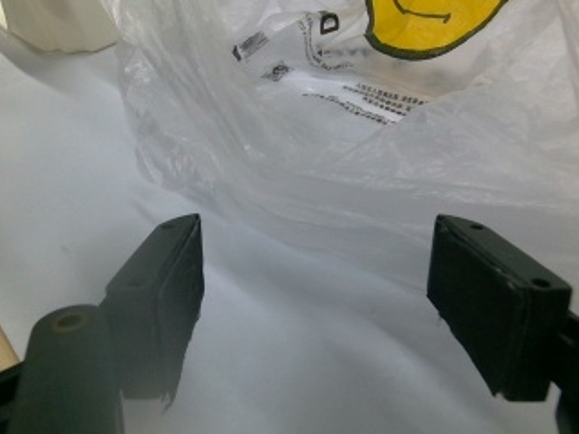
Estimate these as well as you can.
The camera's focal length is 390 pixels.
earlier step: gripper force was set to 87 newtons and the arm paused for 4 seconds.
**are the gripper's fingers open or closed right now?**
open, with nothing between them

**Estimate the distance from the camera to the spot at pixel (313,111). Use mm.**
The distance between the lens and the spot at pixel (313,111) is 239mm.

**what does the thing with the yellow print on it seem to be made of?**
it looks like thin, see-through plastic.

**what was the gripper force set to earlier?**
it was set to 87 newtons.

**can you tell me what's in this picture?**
a crinkly, translucent plastic bag with a yellow design and some printed text lies on a white surface, with two dark gripper fingers reaching in from the bottom.

